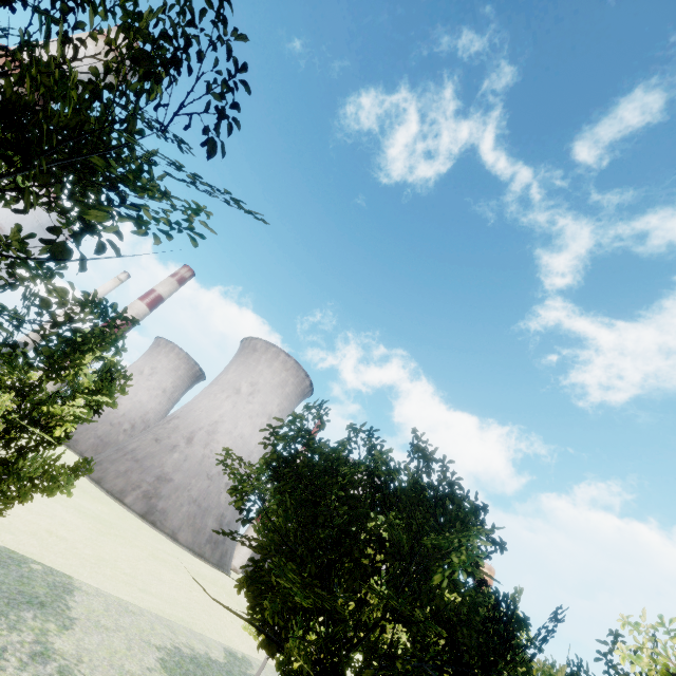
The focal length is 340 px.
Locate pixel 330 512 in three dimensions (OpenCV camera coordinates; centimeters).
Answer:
(-16, 344, 665)

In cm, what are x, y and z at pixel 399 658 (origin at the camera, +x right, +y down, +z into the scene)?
(136, 708, 746)

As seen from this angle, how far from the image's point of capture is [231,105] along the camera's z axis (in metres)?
4.12

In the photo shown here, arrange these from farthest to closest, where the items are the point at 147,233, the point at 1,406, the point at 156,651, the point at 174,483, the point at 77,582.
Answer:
the point at 174,483 > the point at 77,582 > the point at 156,651 > the point at 1,406 > the point at 147,233

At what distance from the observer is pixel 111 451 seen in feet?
220

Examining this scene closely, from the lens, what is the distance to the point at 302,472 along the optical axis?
8414 mm

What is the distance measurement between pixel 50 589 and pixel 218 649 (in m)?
12.6

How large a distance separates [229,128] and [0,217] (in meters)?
84.5

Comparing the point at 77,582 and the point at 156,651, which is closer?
the point at 156,651

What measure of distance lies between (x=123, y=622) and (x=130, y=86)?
71.6ft

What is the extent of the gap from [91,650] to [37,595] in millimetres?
3255

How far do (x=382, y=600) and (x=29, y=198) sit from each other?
9.09 m

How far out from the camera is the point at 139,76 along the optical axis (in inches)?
139

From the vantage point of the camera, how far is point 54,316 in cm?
611

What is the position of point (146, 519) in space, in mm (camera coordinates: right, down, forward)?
(-31904, 30146, 56250)

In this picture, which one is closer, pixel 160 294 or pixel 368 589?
pixel 368 589

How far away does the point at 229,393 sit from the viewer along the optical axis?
78.5 m

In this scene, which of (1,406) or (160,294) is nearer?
(1,406)

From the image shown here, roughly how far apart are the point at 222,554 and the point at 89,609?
58.7 meters

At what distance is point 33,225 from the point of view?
216 feet

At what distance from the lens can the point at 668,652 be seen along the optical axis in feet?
20.9

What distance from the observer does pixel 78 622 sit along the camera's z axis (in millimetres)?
13320

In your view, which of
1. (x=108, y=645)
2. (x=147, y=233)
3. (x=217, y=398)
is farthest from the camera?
(x=217, y=398)
